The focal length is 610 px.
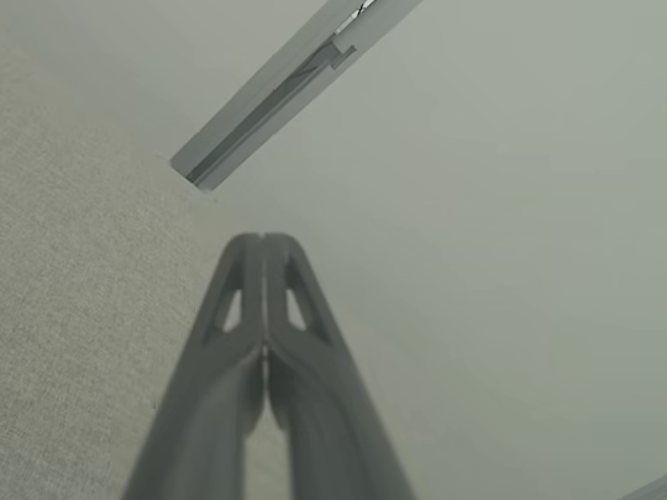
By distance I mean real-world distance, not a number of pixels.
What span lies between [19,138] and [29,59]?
0.379ft

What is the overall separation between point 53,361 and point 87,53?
522mm

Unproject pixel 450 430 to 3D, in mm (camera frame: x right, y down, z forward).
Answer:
(95, 148, 526)

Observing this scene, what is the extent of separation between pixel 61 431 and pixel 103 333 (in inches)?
2.13

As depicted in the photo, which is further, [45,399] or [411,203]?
[411,203]

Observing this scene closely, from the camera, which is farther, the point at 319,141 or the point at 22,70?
the point at 319,141

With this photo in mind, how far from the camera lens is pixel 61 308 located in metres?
0.250

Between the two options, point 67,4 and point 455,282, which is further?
point 455,282

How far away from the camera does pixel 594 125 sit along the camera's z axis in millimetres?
762

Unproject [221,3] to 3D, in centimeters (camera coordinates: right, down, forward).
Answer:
(-12.1, -27.0, 63.4)

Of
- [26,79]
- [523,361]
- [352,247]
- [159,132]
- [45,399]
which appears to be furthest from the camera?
[523,361]

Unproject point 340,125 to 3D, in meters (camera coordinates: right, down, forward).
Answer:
(0.007, -0.154, 0.736)

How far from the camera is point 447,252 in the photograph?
85.0cm

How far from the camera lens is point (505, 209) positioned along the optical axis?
0.818m

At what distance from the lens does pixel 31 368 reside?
8.67 inches

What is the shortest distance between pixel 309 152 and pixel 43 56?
1.084ft

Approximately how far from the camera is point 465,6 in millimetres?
672

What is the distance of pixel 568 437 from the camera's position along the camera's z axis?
1.070m

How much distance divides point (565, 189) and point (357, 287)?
301 millimetres

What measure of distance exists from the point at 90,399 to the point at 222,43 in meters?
0.516

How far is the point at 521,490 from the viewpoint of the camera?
0.571 m

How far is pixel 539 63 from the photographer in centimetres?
71.4

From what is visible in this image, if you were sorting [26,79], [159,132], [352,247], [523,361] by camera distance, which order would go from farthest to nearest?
[523,361] > [352,247] > [159,132] > [26,79]
